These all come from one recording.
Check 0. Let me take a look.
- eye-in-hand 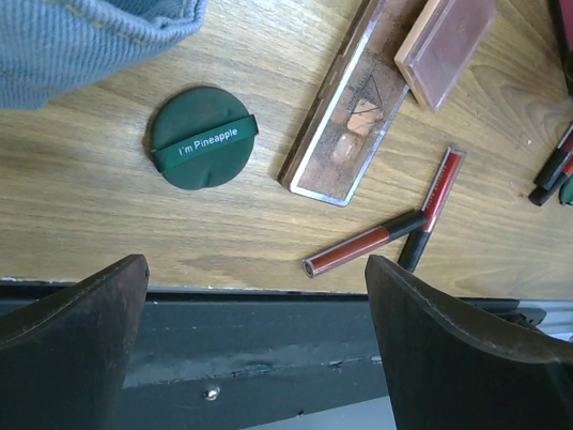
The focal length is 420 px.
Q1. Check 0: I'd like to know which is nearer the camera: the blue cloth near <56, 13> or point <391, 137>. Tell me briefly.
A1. The blue cloth near <56, 13> is nearer.

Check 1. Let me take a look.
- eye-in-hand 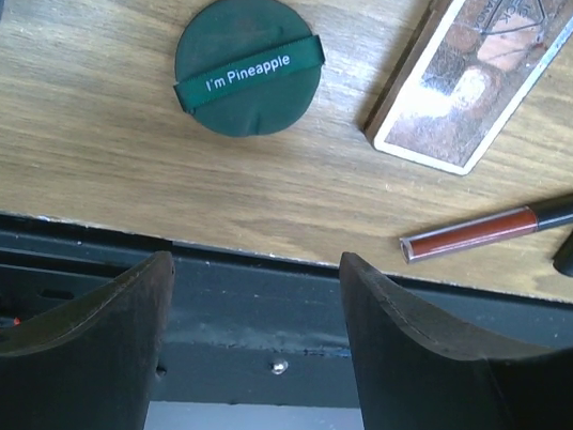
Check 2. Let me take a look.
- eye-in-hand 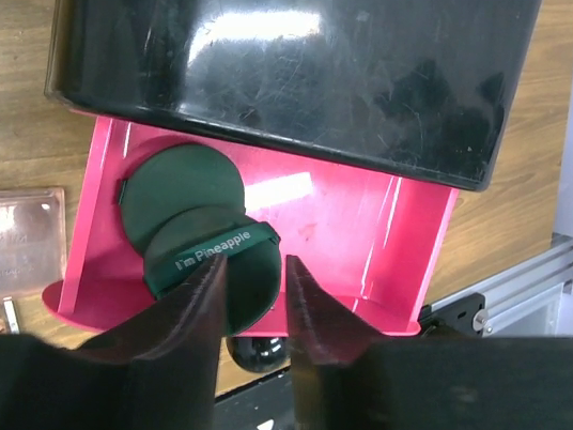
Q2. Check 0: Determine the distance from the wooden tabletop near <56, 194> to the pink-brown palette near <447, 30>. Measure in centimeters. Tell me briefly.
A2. About 20.9 centimetres.

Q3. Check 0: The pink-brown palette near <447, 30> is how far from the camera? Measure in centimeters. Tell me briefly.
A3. About 22.0 centimetres.

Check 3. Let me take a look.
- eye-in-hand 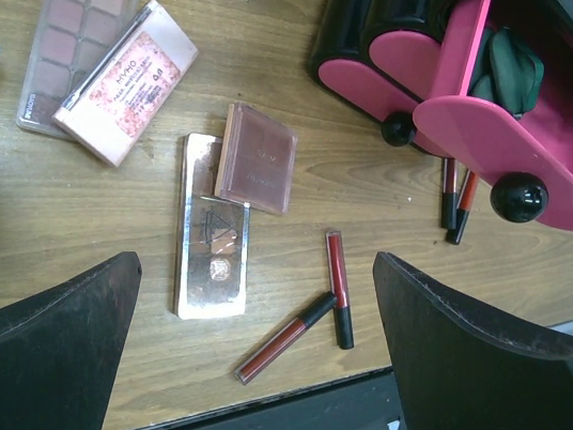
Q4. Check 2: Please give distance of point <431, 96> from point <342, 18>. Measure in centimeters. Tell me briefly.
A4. Roughly 4.9 centimetres.

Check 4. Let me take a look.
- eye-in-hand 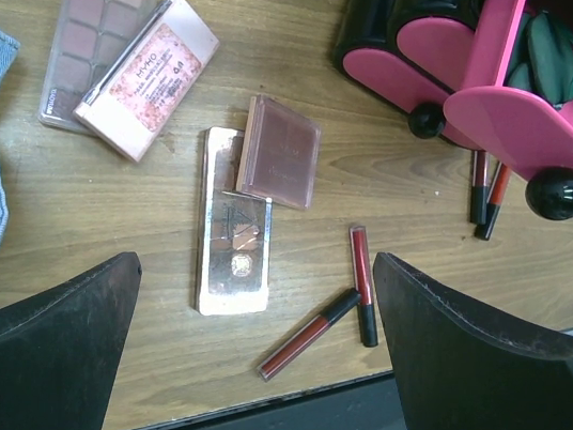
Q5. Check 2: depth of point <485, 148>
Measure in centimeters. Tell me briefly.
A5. That's 18.3 centimetres.

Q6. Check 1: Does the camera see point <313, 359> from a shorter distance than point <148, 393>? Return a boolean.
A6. false

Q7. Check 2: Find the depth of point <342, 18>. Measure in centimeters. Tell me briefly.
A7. About 13.2 centimetres from the camera.

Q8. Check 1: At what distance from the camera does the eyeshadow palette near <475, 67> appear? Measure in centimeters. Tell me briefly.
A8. It's 15.8 centimetres away.

